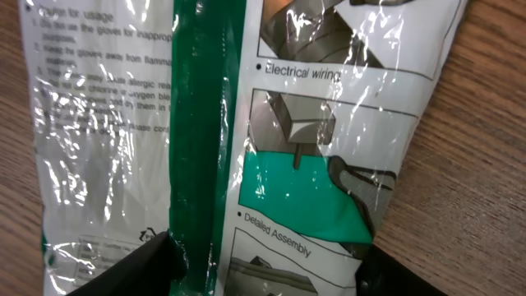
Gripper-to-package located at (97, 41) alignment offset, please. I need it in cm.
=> left: 5.7, then up: 6.6
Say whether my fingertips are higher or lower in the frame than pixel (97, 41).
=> lower
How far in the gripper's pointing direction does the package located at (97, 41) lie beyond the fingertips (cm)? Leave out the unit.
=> 2.7
